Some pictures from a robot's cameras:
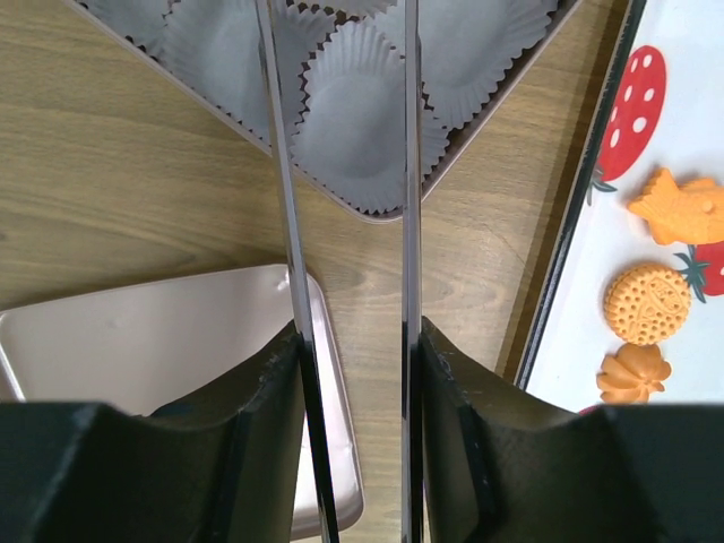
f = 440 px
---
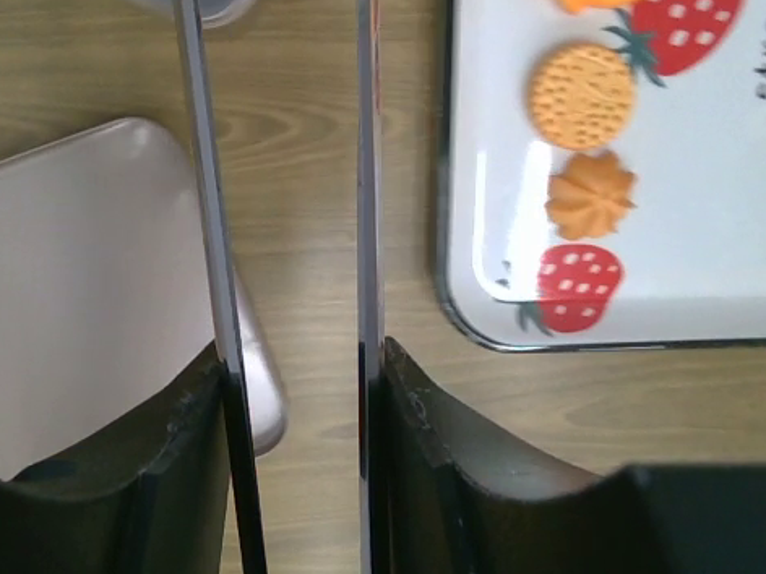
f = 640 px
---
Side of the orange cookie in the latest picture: right.
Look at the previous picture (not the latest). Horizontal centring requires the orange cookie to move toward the left.
